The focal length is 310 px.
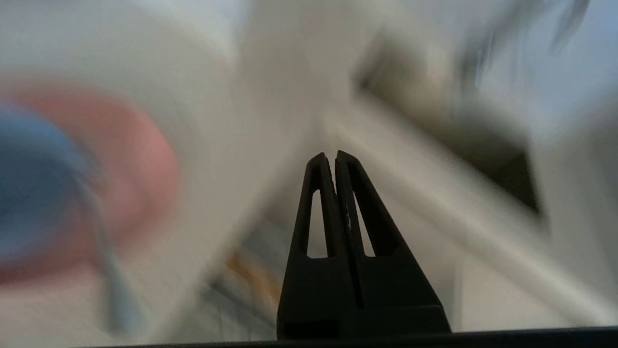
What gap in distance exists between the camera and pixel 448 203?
1.790 ft

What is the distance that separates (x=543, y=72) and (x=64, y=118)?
1.10 metres

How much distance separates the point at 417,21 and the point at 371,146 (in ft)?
2.06

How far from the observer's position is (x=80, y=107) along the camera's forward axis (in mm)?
323

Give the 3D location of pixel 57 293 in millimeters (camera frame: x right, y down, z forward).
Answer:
(-193, 88, 243)

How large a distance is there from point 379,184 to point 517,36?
0.67m

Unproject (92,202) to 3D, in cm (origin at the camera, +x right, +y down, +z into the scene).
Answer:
(-19.4, 2.1, 28.2)

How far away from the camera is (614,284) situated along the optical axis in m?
0.61

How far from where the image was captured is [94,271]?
0.26m

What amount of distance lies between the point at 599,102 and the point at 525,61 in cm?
22.9

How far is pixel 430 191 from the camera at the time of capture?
1.783 ft

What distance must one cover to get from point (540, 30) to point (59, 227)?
109.6 centimetres

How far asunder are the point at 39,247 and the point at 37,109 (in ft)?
0.48

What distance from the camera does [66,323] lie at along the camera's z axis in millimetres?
235

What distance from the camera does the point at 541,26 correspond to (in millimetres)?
822

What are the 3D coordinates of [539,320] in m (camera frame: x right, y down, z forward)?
(0.471, 0.286, 0.629)

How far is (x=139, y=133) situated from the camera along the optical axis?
1.075ft

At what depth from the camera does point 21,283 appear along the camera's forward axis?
23.4cm
